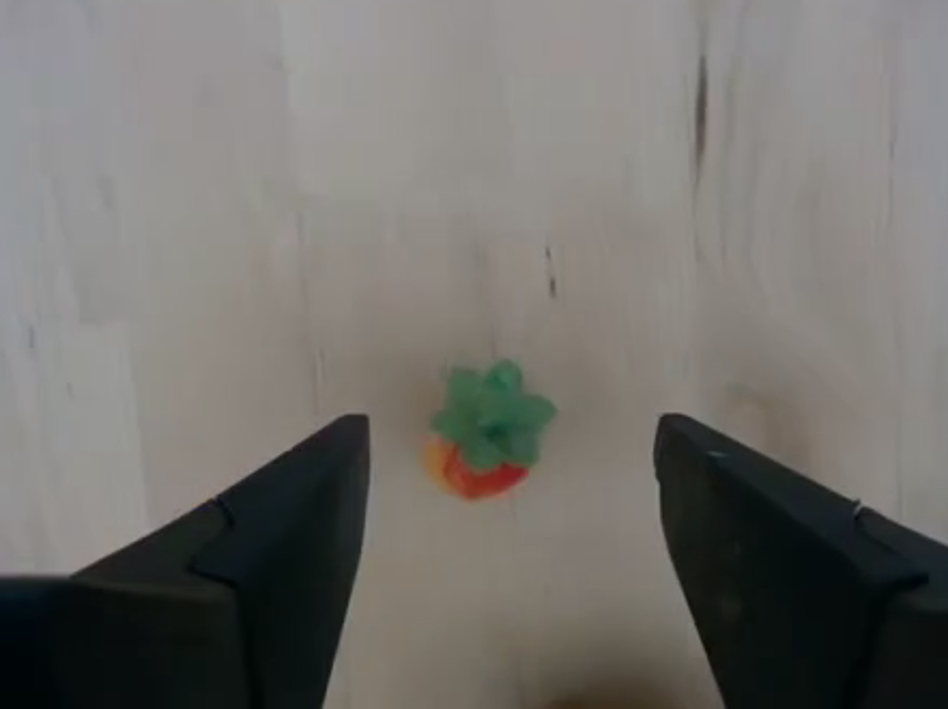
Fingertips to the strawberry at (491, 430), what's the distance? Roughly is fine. 4 cm.
